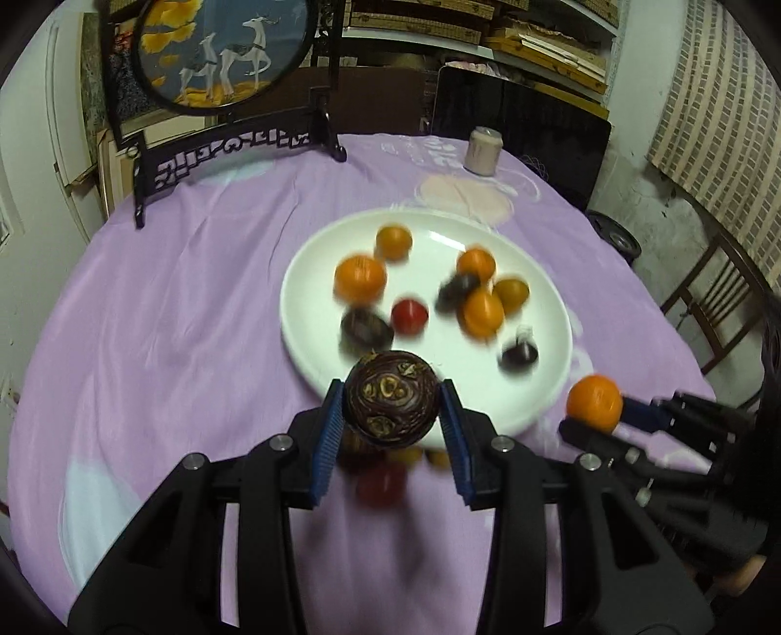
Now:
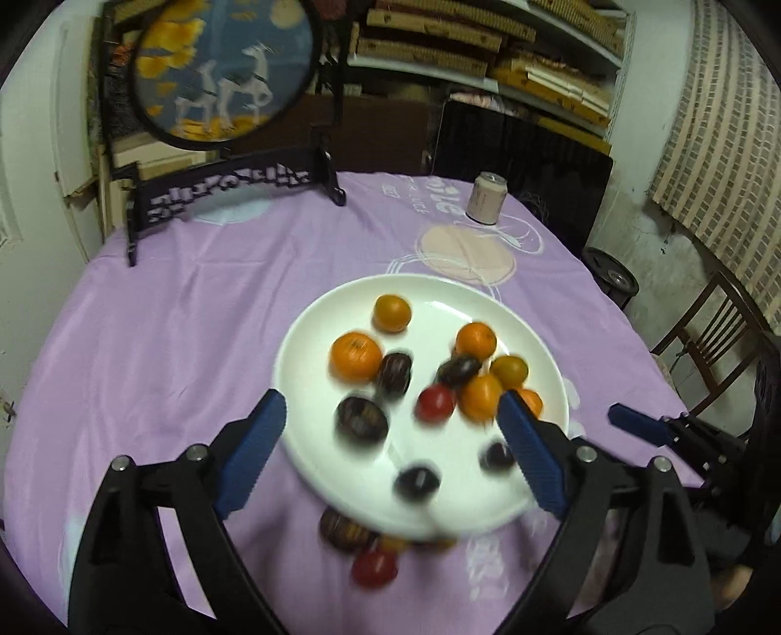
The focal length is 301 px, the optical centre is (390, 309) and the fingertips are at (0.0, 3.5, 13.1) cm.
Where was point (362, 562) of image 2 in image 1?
[368, 482]
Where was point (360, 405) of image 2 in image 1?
[365, 312]
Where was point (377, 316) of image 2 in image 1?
[379, 244]
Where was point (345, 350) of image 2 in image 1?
[350, 270]
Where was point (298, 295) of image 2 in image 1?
[304, 233]
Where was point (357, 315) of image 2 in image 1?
[360, 244]
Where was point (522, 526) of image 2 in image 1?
[532, 443]
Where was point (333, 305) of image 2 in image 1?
[337, 235]
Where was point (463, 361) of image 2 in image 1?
[463, 277]
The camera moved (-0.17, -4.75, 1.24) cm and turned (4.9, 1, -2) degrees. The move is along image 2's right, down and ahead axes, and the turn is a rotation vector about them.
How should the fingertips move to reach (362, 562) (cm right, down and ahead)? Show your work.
Match in image 1: (368, 482)
Lens distortion: too large to triangulate
Depth ≈ 13.9 cm
Right of the camera ≈ -1.8 cm
Down from the camera ≈ 16.0 cm
From the fingertips = (right, down, depth) - fingertips = (-1.8, 16.0, 13.9) - (0.0, 3.5, 13.1) = (-1.8, 12.5, 0.8) cm
Is that point where the fingertips would close? no
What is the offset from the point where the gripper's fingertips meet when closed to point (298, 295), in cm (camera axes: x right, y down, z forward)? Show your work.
Match in image 1: (304, 233)
Lens distortion: too large to triangulate
Depth ≈ 32.3 cm
Right of the camera ≈ -10.2 cm
Down from the camera ≈ -1.6 cm
From the fingertips = (right, down, depth) - fingertips = (-10.2, -1.6, 32.3) - (0.0, 3.5, 13.1) = (-10.2, -5.1, 19.2) cm
Is that point where the fingertips would close? no
